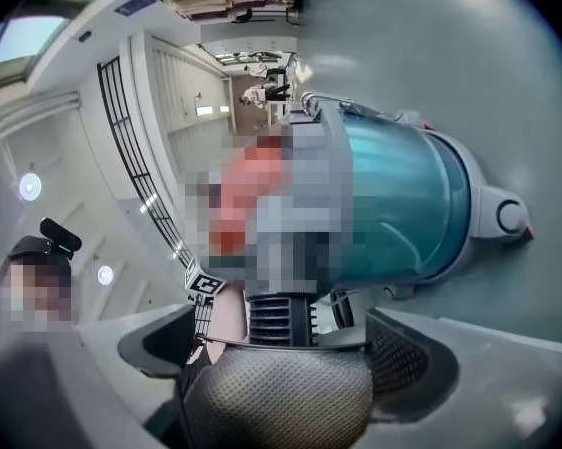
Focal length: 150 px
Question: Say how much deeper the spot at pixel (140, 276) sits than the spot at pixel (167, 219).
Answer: 88 cm

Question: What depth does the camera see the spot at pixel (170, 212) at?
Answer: 282 cm

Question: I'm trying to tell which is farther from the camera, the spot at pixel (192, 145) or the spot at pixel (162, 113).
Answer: The spot at pixel (192, 145)

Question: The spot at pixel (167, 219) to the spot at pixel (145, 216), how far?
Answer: 195 cm

